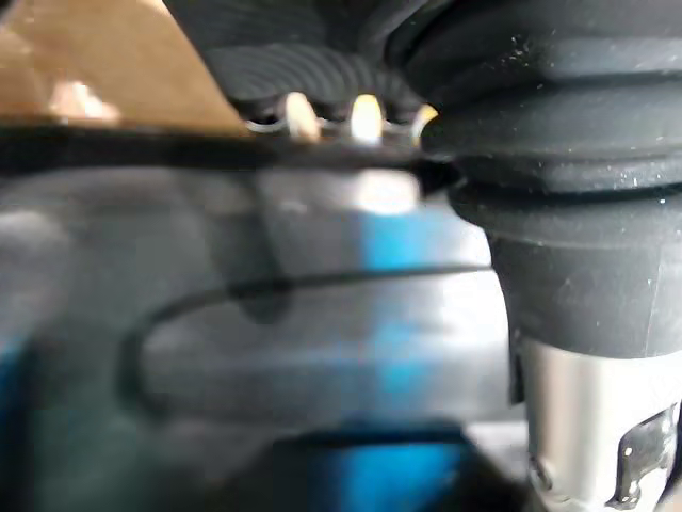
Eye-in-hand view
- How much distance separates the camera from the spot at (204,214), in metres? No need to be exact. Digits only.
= 0.15
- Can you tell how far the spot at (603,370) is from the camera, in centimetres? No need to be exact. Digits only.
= 6
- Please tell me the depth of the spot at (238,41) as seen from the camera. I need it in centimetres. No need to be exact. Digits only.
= 7
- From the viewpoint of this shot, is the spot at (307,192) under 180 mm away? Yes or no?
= Yes.
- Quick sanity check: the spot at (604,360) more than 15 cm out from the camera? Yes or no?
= No.
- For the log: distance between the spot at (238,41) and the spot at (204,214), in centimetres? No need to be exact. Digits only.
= 9
